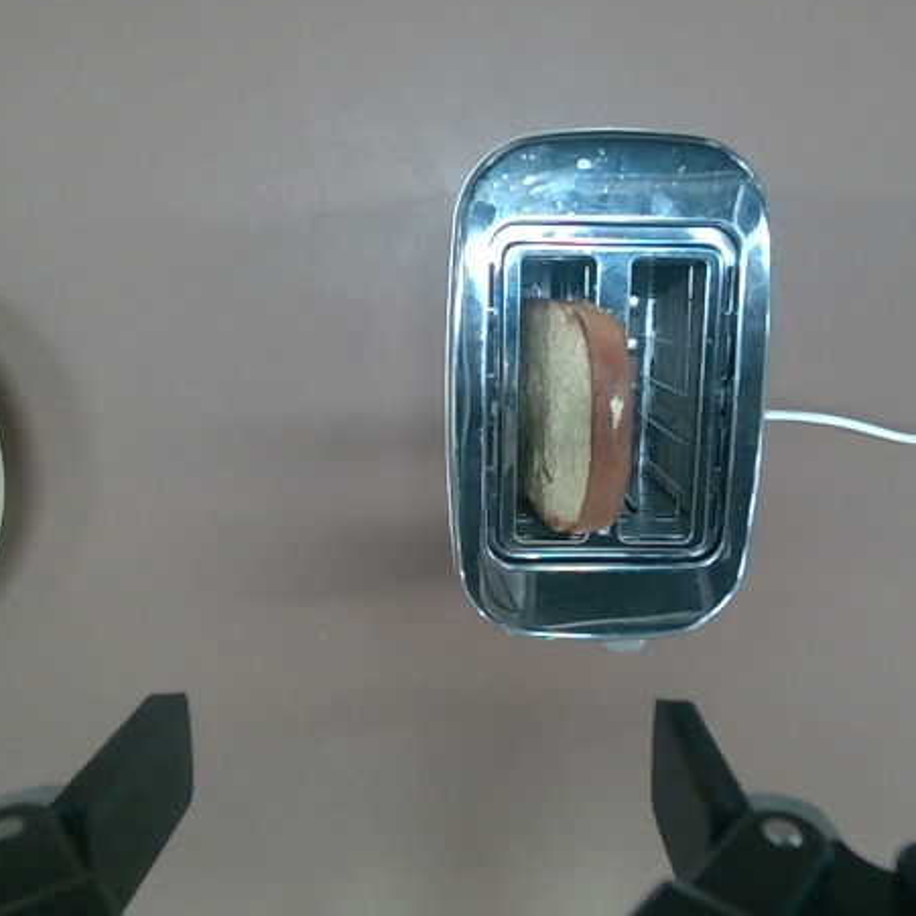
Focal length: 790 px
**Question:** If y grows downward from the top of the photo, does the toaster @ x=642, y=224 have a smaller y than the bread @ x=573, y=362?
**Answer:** yes

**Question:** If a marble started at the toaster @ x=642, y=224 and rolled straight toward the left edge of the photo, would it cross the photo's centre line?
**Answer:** yes

